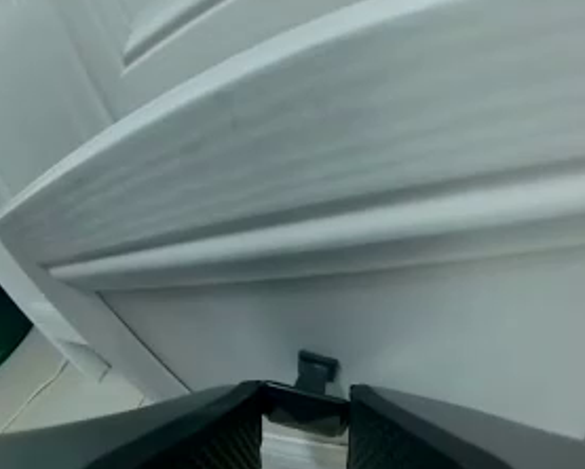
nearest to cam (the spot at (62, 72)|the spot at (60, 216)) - The spot at (60, 216)
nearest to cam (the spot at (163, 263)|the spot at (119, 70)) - The spot at (163, 263)
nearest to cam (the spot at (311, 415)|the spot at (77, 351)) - The spot at (311, 415)
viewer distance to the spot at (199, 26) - 150 millimeters
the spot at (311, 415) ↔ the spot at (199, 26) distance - 190 millimeters
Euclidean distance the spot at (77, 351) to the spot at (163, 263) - 733 millimeters
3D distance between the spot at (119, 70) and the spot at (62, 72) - 63 millimeters
